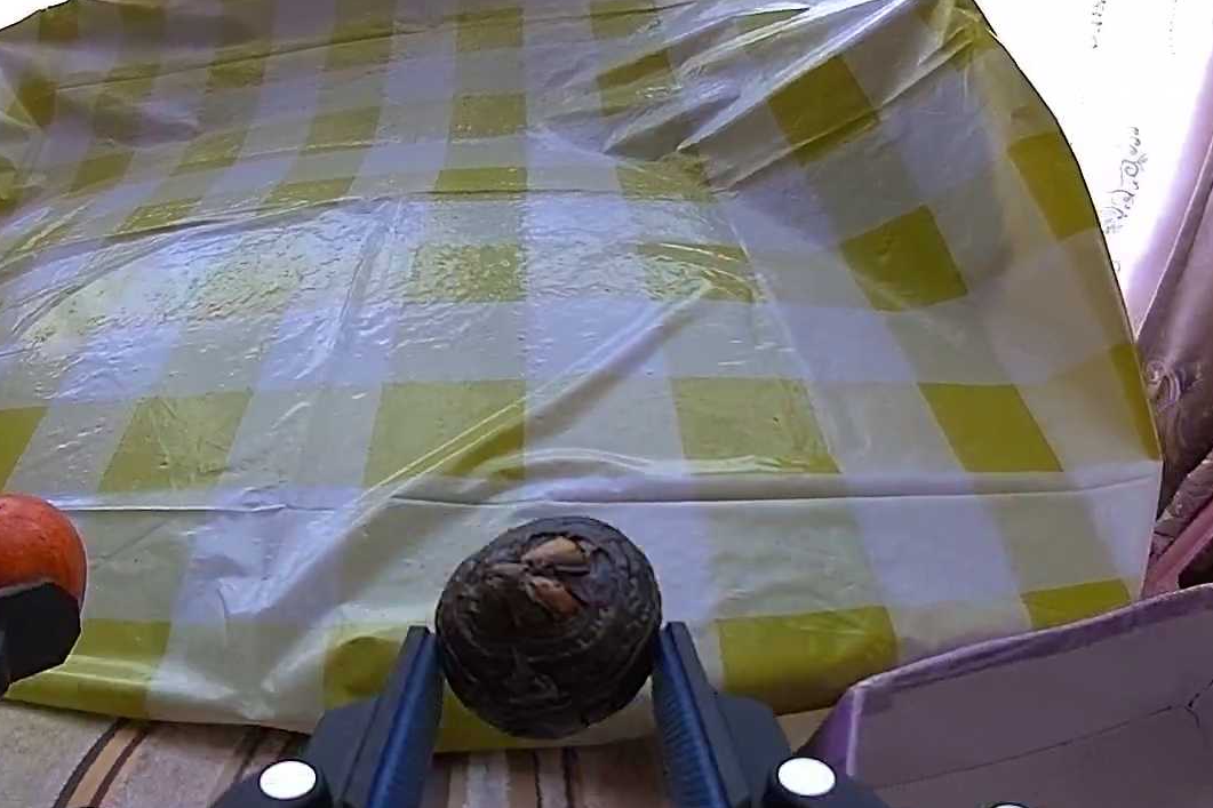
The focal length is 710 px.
is the dark brown round fruit at pixel x=550, y=617 thinner than 0.06 metres across
A. Yes B. No
A
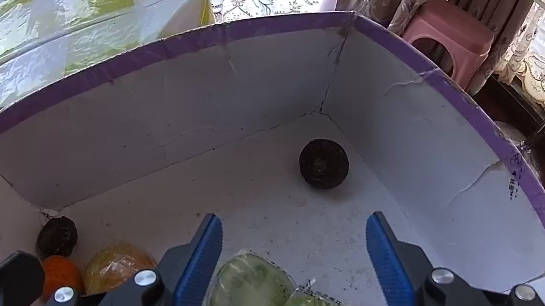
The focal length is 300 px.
is the dark fruit at pixel x=324, y=164 thinner than 0.02 metres across
A. No B. Yes
A
